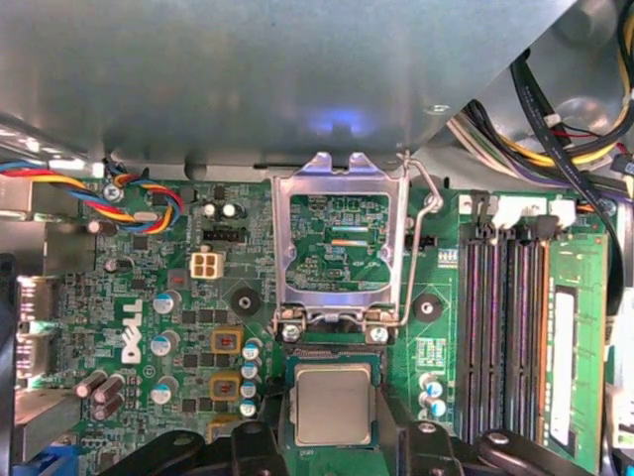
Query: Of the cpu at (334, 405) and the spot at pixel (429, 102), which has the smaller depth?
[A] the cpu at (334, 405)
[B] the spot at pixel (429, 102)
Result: B
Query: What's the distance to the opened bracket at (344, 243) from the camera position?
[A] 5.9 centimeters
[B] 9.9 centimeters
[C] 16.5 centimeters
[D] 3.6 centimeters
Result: C
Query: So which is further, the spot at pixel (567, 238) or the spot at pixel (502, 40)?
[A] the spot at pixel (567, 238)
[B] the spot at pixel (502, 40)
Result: A
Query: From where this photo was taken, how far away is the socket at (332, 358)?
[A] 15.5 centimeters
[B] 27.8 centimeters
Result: A
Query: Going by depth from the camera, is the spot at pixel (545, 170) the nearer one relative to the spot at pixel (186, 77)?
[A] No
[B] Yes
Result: A
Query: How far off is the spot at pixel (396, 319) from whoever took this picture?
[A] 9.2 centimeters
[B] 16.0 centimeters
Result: B
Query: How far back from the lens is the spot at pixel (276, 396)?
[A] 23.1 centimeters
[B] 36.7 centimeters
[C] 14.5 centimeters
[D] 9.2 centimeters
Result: C
